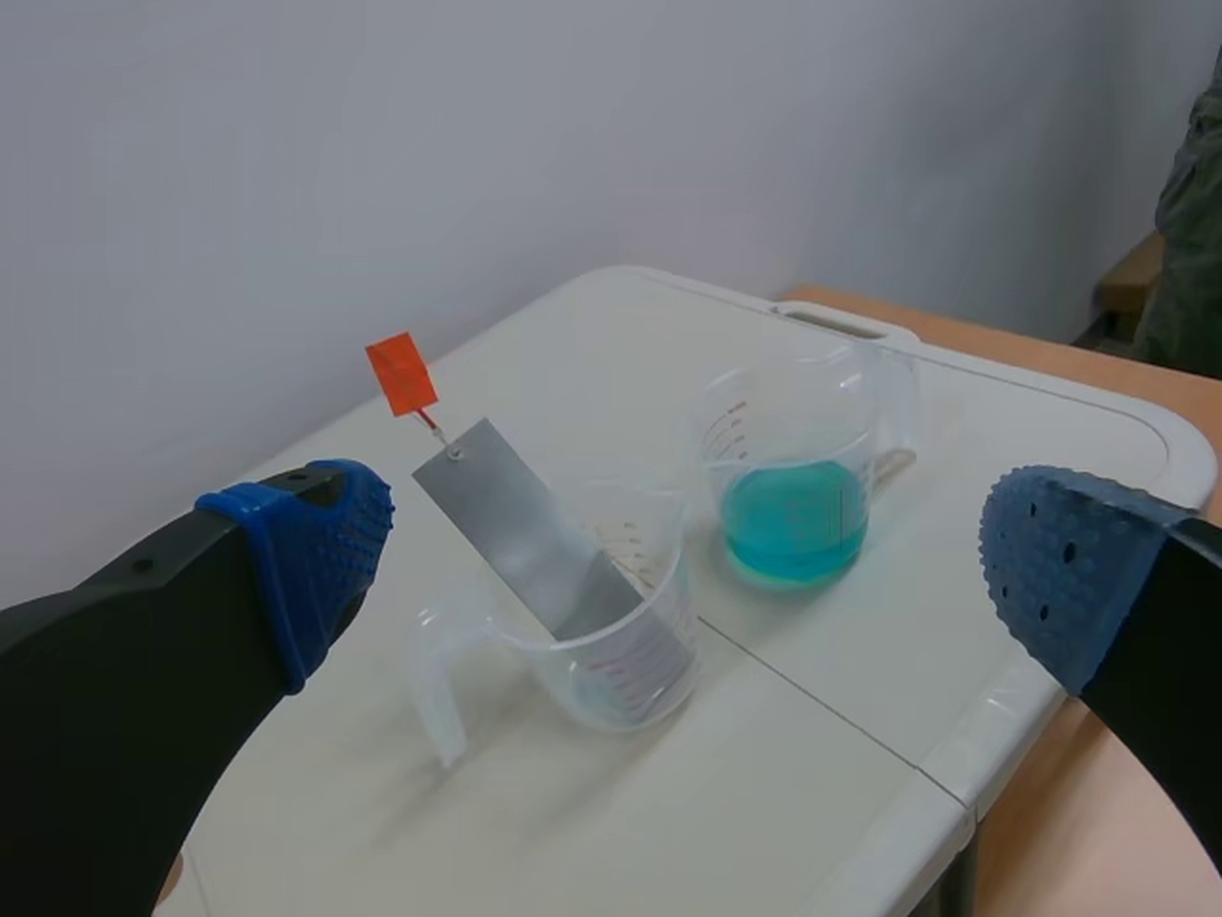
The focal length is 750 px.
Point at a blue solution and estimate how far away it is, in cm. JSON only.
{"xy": [795, 520], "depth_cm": 36.8}
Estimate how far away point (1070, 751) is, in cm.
50.9
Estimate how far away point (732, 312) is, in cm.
63.2
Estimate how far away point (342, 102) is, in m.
0.630
